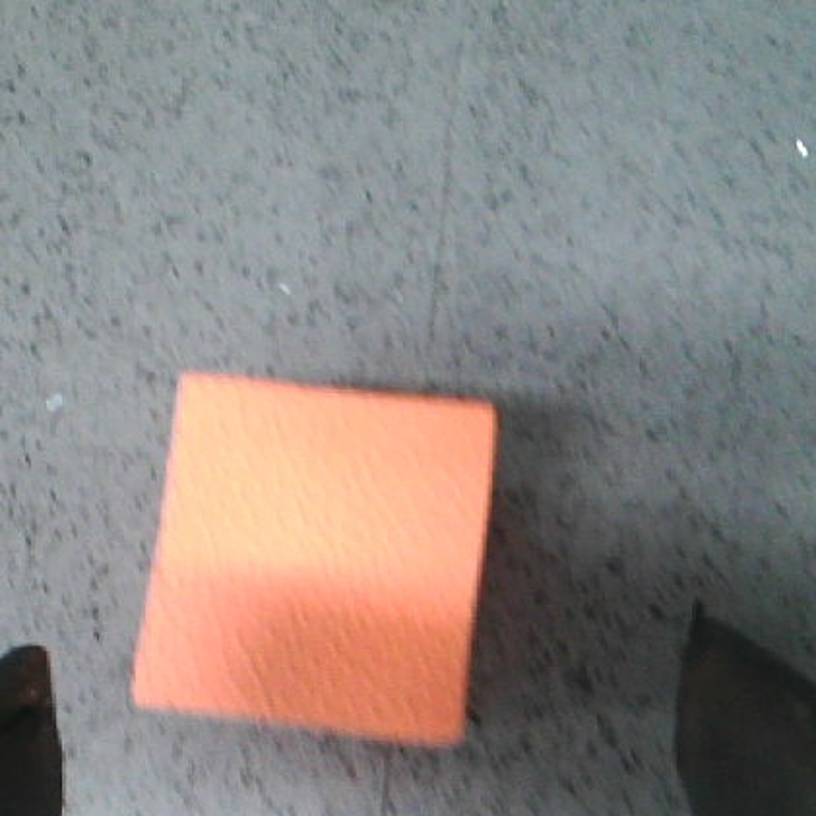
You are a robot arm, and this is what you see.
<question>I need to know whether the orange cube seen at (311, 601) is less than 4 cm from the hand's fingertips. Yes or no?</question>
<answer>No.</answer>
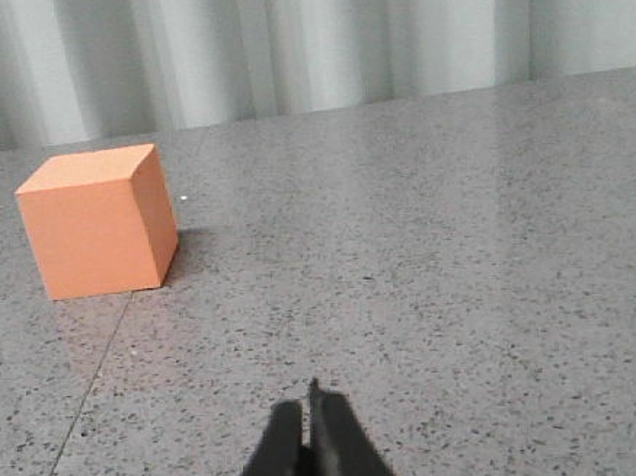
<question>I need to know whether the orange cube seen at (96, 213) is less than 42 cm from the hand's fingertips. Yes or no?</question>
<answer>Yes.</answer>
